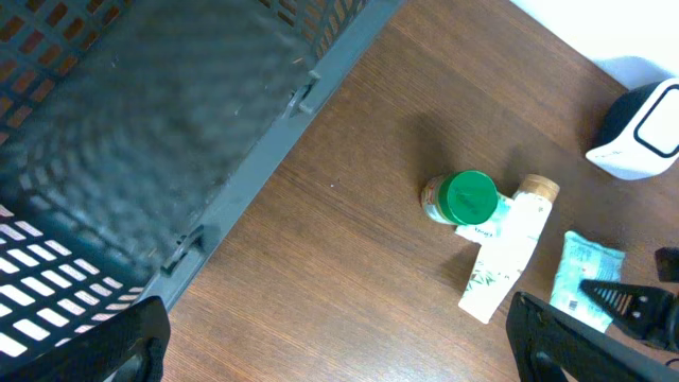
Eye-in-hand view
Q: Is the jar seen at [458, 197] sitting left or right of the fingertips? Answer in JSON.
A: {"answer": "right"}
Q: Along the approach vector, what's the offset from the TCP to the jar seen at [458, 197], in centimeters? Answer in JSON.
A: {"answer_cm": 29.1}
